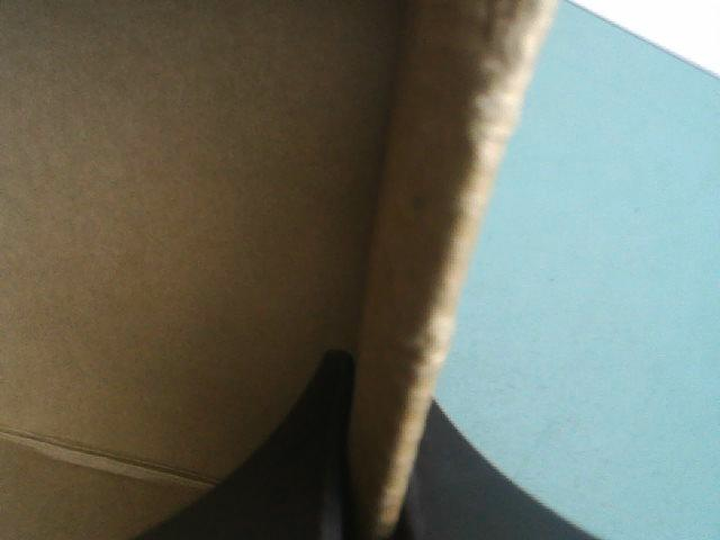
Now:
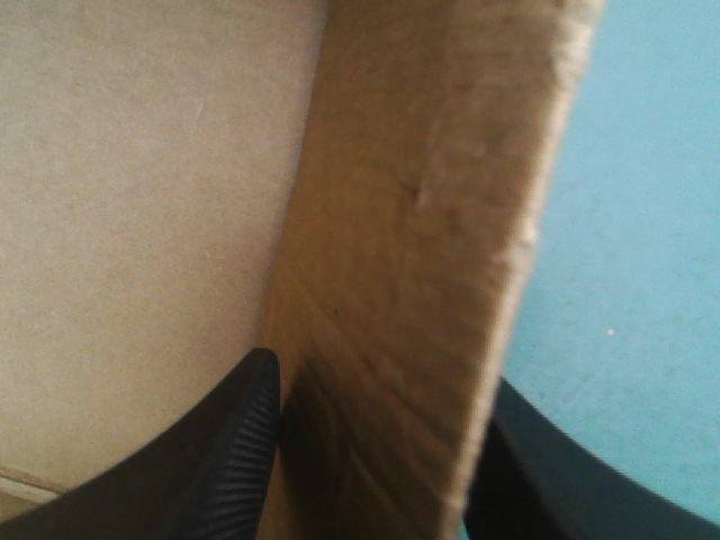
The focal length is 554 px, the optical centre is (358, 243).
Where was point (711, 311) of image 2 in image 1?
[515, 316]
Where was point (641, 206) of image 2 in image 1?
[478, 268]
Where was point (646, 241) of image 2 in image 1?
[482, 284]
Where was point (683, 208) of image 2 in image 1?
[496, 268]
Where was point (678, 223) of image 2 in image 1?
[495, 275]
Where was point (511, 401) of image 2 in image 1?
on the gripper
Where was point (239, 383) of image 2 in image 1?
on the gripper
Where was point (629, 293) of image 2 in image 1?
[478, 309]
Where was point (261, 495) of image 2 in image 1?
on the gripper
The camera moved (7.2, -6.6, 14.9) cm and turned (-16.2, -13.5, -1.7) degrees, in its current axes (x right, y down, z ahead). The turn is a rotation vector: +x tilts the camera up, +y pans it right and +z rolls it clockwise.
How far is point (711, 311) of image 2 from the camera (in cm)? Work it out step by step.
Match in image 1: (515, 316)
Lens distortion: small
Without the rotation = (515, 316) rotated by (16.2, 13.5, 1.7) degrees = (670, 164)
Disparity in y = 164 − 311 = -147 px
Pixels from centre = 164 − 243 = -79 px
Depth = (focal length × move down − pixels from centre × move ahead) ÷ disparity = (554 × (-6.6) − (-79) × 14.9) ÷ (-147) = (-3656.4 − (-1177.1)) ÷ (-147) = -2479.3 ÷ (-147) = 16.9 cm
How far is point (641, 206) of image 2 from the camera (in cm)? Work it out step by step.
Match in image 1: (478, 268)
Lens distortion: small
Without the rotation = (478, 268) rotated by (16.2, 13.5, 1.7) degrees = (633, 109)
Disparity in y = 109 − 206 = -97 px
Pixels from centre = 109 − 243 = -134 px
Depth = (focal length × move down − pixels from centre × move ahead) ÷ disparity = (554 × (-6.6) − (-134) × 14.9) ÷ (-97) = (-3656.4 − (-1996.6)) ÷ (-97) = -1659.8 ÷ (-97) = 17.1 cm
